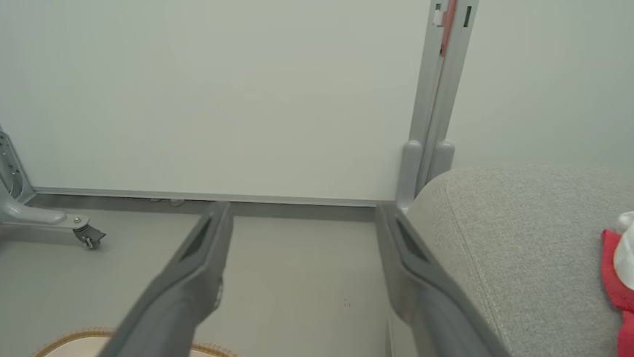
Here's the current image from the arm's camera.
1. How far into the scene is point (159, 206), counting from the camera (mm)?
954 millimeters from the camera.
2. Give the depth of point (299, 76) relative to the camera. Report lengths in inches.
Maybe 28.4 inches.
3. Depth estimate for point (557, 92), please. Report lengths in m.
About 0.720 meters from the camera.
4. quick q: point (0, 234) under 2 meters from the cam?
Yes.
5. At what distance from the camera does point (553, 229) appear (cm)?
I'd estimate 34.4 centimeters.
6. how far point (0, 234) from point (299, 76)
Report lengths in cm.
85.4 centimeters
